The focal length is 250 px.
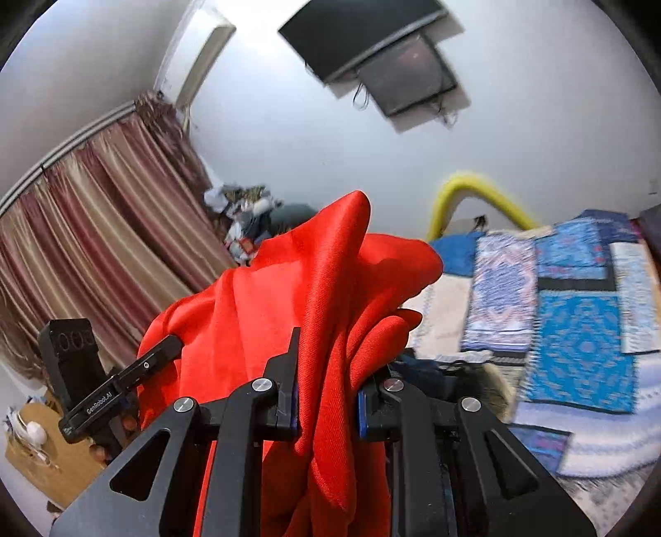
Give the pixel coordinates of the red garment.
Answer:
(289, 289)

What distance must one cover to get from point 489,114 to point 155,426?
4.213 ft

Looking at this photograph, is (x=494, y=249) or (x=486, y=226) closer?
(x=494, y=249)

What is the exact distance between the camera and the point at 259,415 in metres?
0.071

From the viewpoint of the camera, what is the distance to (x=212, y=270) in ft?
5.246

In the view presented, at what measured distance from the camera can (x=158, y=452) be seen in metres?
0.051

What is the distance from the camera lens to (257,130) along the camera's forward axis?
1.416 m

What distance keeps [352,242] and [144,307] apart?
1.602m

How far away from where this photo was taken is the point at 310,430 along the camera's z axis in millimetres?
73

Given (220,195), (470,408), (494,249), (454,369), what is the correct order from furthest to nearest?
(220,195) > (494,249) > (454,369) > (470,408)

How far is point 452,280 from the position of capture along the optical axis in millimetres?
542

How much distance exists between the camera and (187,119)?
5.158 feet

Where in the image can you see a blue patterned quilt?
(578, 322)

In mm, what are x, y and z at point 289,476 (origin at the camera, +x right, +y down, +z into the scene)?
(-12, 73, 70)

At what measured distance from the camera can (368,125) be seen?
1.101 meters

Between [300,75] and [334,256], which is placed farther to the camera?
[300,75]

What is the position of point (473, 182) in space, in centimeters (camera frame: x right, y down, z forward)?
(73.5, -44.4, 102.7)

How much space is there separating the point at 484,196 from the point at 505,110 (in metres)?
0.457
